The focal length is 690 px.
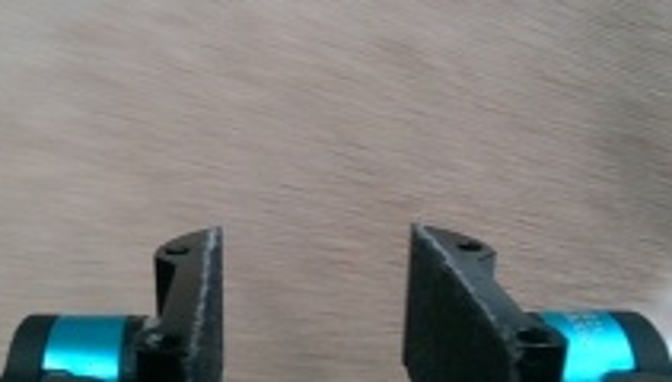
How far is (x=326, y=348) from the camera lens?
158mm

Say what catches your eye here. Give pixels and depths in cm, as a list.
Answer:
- towel [128,84]: 21.9 cm

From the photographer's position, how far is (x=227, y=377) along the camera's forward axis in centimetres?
15.3

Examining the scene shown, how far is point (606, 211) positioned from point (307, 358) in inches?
3.31

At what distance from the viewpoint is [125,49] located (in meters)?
0.230

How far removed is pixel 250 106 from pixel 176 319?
0.137 m

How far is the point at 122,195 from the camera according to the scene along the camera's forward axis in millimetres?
189

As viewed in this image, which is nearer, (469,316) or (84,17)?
(469,316)

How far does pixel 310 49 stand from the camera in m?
0.226

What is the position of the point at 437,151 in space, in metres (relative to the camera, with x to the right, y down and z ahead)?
(0.027, -0.010, 0.196)

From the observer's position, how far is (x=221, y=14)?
0.239 metres

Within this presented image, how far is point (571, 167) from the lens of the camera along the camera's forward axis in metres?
0.191

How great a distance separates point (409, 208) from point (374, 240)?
1.4cm

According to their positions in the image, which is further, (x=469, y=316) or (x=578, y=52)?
(x=578, y=52)

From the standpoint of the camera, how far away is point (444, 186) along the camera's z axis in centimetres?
18.8

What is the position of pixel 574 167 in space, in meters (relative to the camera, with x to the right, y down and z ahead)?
(0.061, -0.006, 0.191)

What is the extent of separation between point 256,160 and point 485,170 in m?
0.062

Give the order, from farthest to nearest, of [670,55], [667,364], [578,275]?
[670,55]
[578,275]
[667,364]
